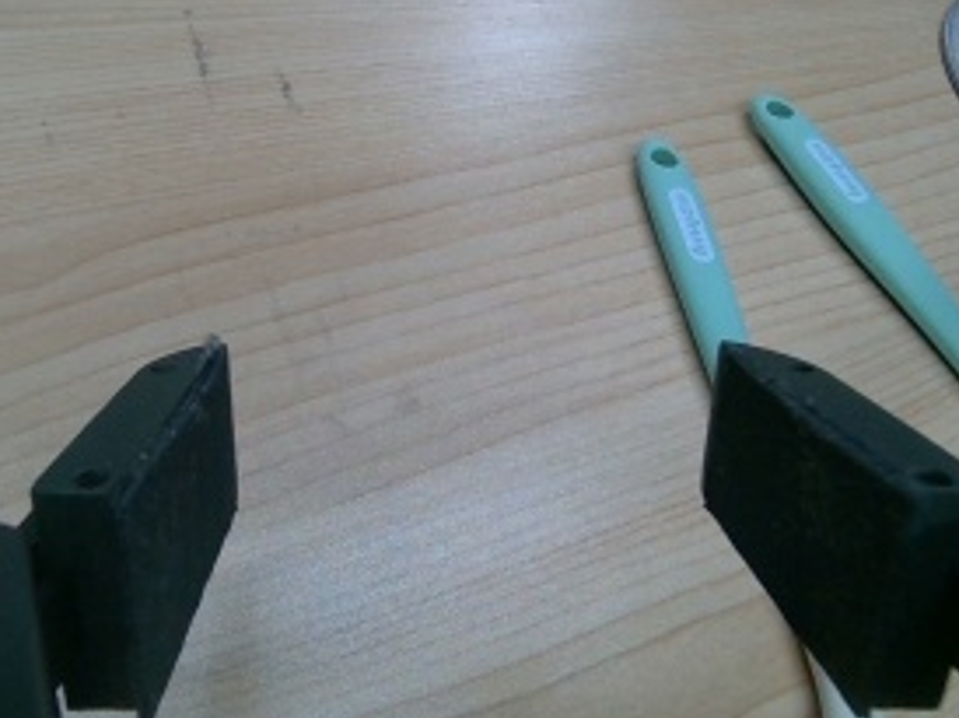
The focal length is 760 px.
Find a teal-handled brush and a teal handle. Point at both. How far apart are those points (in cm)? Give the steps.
Teal-handled brush: pixel (852, 211), depth ≈ 20.5 cm
Teal handle: pixel (666, 183), depth ≈ 20.1 cm
Offset across the image ≈ 5.2 cm
Depth offset = 20.5 − 20.1 = 0.4 cm
Total distance = √(offset across the image² + depth offset²) = √(5.2² + 0.4²) = 5.2 cm
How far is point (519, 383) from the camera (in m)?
0.172
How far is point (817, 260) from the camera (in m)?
0.203
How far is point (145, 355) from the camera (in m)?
0.165
